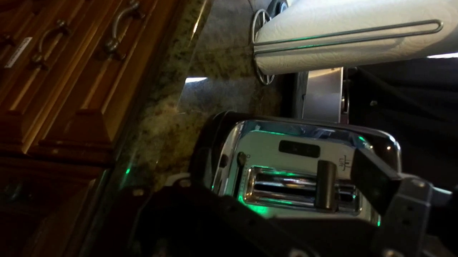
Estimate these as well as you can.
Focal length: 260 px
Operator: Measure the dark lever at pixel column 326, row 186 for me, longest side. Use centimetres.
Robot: Best guess, 3.9 cm.
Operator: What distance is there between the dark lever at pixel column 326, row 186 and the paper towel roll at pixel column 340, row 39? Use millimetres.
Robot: 236 mm
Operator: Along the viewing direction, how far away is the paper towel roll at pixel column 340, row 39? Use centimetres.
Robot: Its depth is about 35.5 cm.
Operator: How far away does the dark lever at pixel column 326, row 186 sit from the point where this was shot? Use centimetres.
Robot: Looks like 20.5 cm.
